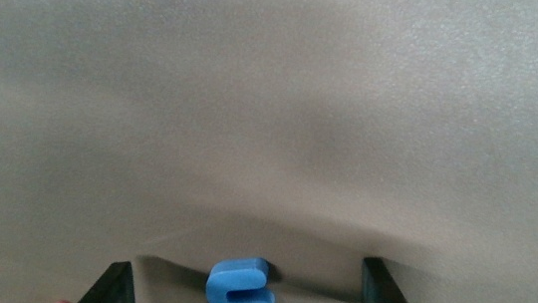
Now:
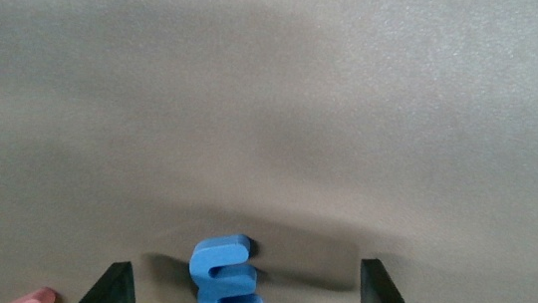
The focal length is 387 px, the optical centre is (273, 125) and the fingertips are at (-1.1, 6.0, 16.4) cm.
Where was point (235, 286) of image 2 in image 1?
out of view
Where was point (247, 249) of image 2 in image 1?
[265, 274]
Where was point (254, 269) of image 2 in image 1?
[272, 293]
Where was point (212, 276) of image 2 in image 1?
[229, 300]
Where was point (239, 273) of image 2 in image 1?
[256, 298]
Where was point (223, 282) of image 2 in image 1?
out of view
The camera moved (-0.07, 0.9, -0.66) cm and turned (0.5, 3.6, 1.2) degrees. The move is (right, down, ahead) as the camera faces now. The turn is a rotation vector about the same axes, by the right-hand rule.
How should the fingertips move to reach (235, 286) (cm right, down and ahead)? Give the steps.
In image 1: out of view, so can't triangulate
Estimated depth ≈ 14.7 cm
Right of the camera = (x − centre x) × depth / focal length = (235 − 273) × 14.7 / 387 = -1.4 cm
Down from the camera = (y − centre y) × depth / focal length = (286 − 125) × 14.7 / 387 = 6.1 cm
Offset = (right, down, depth) − fingertips = (-1.4, 6.1, 14.7) − (-1.1, 6.0, 16.4) = (-0.3, 0.1, -1.7) cm
If I closed now, would that point be between the fingertips? yes
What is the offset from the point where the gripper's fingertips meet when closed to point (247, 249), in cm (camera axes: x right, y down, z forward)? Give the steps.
In image 1: (265, 274)
Lens distortion: small
Without the rotation = (265, 274) rotated by (-0.5, -3.6, -1.2) degrees = (244, 279)
Shift in y = 279 − 249 = 30 px
Pixels from centre = 279 − 125 = 154 px
Depth = (focal length × move down − pixels from centre × move ahead) / shift = (387 × 0.9 − 154 × (-0.66)) / 30 = (348.3 − (-101.64)) / 30 = 449.94 / 30 = 15.0 cm
Right of the camera = (x − centre x) × depth / focal length = (247 − 273) × 15.0 / 387 = -1.0 cm
Down from the camera = (y − centre y) × depth / focal length = (249 − 125) × 15.0 / 387 = 4.8 cm
Offset = (right, down, depth) − fingertips = (-1.0, 4.8, 15.0) − (-1.1, 6.0, 16.4) = (0.1, -1.2, -1.4) cm
If I closed now, would that point be between the fingertips? maybe
